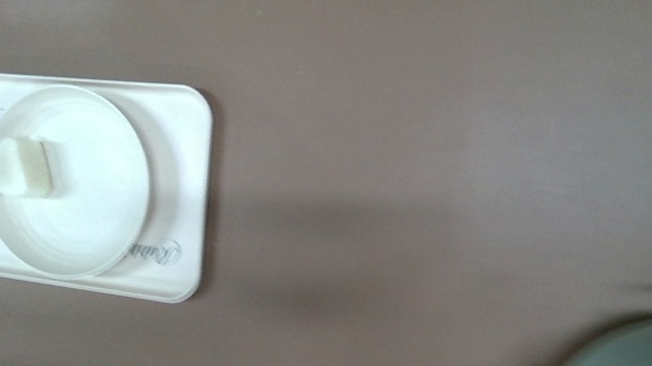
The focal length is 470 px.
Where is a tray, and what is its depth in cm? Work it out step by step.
Position in the image: (181, 202)
Endpoints: (75, 288), (88, 79)
Size in pixels = √((88 - 75)² + (288 - 79)²) = 209 px
Real size ≈ 22.7 cm
Depth = focal length × real size / size in pixels = 470 × 22.7 / 209 = 51.0 cm
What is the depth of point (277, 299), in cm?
47.5
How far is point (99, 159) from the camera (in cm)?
49.7
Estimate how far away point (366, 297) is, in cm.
45.8
